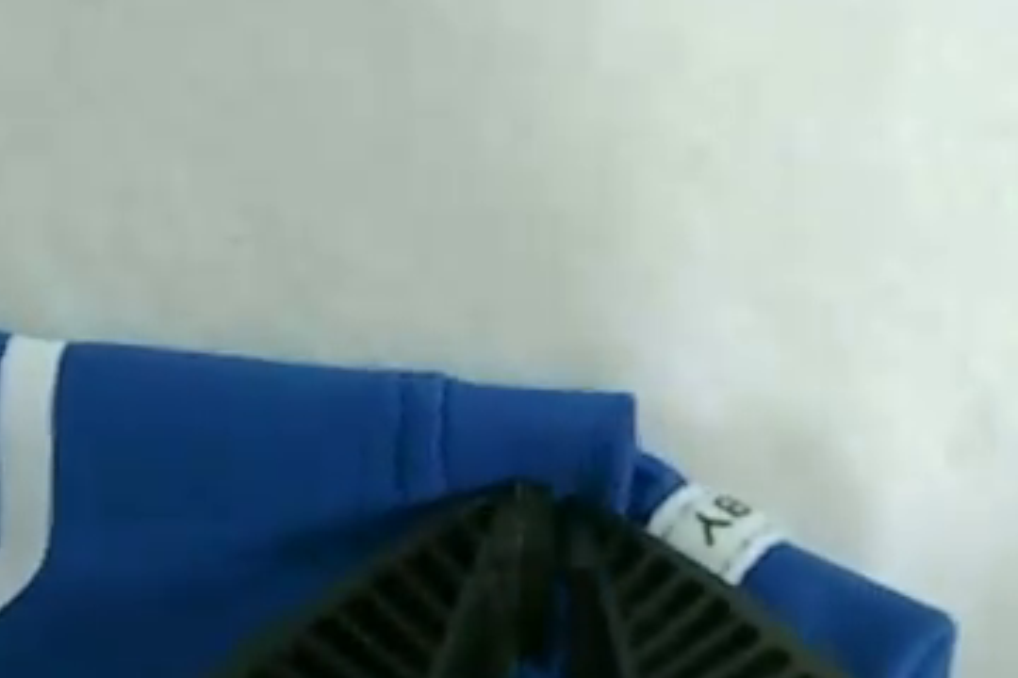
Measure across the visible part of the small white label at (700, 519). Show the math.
Actual span: about 1.0 cm
Endpoints: (668, 499), (759, 556)
Span in pixels = sqrt((759 - 668)^2 + (556 - 499)^2) = 107 px
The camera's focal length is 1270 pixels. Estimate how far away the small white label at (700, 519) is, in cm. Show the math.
Depth = focal length * actual span / span in pixels = 1270 * 1.0 / 107 = 11.9 cm
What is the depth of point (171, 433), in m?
0.119
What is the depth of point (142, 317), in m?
0.120
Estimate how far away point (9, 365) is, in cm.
11.8
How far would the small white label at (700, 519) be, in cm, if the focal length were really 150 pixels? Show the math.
Depth = focal length * actual span / span in pixels = 150 * 1.0 / 107 = 1.4 cm
